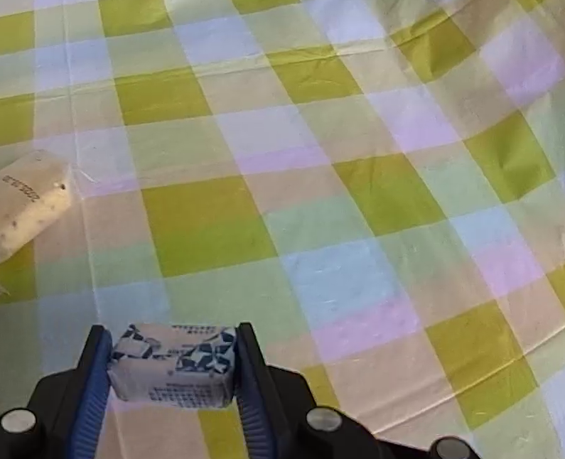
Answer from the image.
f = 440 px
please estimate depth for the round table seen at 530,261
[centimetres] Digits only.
24.6

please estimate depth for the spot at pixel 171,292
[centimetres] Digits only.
18.2

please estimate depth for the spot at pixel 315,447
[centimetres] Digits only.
7.5

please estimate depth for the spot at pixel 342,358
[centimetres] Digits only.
18.1

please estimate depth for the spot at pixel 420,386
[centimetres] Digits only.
18.1

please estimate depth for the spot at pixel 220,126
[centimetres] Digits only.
26.0

